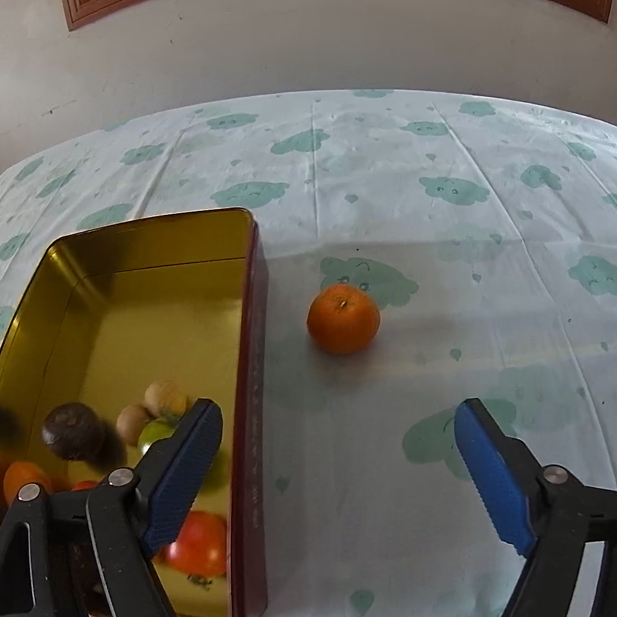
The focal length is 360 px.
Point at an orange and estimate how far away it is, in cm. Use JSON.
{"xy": [343, 320], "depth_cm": 18.9}
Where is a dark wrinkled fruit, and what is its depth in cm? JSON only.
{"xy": [74, 430], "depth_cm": 15.0}
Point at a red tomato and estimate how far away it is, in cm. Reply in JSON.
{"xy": [199, 550], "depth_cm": 12.1}
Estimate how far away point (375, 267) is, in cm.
24.9
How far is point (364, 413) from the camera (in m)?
0.188
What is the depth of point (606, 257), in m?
0.261
